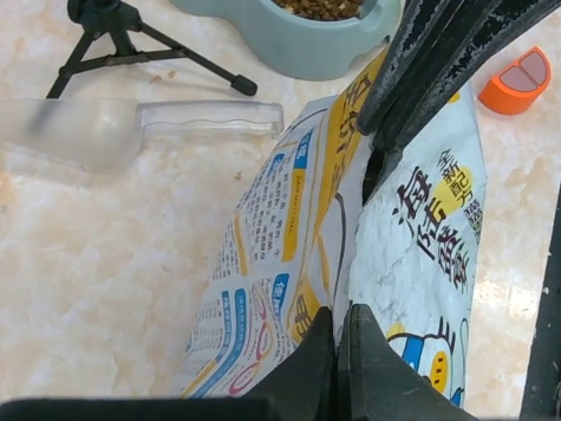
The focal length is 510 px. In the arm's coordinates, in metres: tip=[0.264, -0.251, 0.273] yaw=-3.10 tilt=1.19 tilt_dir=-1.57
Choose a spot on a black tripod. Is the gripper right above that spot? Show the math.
Black tripod: pixel (103, 14)
Where the gripper would land: (316, 382)
Error right in the image ~ -0.166 m
Error up in the image ~ 0.257 m
Image right, in the arm's axes = (cos(yaw), sin(yaw)) = (cos(-3.10), sin(-3.10)) = (-0.999, -0.042)
Image up, in the arm's axes = (-sin(yaw), cos(yaw)) = (0.042, -0.999)
Move = error right * image right + error up * image up = -0.166 * (-0.999, -0.042) + 0.257 * (0.042, -0.999) = (0.177, -0.250) m
Target = tip + move = (0.264, -0.251) + (0.177, -0.250) = (0.441, -0.501) m
Length of the move = sqrt(0.177**2 + (-0.250)**2) = 0.306 m
Lined up (within 0.02 m)? 0.306 >= 0.02, so no
